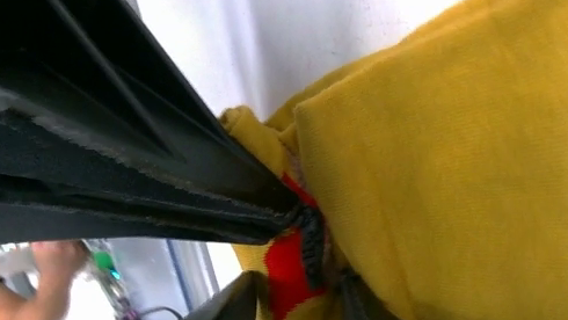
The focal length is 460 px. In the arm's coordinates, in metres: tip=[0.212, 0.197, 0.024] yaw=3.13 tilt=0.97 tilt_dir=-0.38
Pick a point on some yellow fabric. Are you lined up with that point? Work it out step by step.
Yellow fabric: at (488, 159)
Where the gripper would land if lowered straight down: (298, 282)
Offset right in the image ≈ 0.051 m
Offset up in the image ≈ 0.060 m
Image right, in the arm's axes = (cos(yaw), sin(yaw)) = (cos(3.13), sin(3.13)) = (-1.000, 0.012)
Image up, in the arm's axes = (-sin(yaw), cos(yaw)) = (-0.012, -1.000)
Move = offset right × image right + offset up × image up = 0.051 × (-1.000, 0.012) + 0.060 × (-0.012, -1.000) = (-0.052, -0.059) m
Target = tip + move = (0.212, 0.197) + (-0.052, -0.059) = (0.160, 0.138) m
Length of the move = √((-0.052)² + (-0.059)²) = 0.079 m
Lined up (within 0.02 m)? 0.079 ≥ 0.02, so no
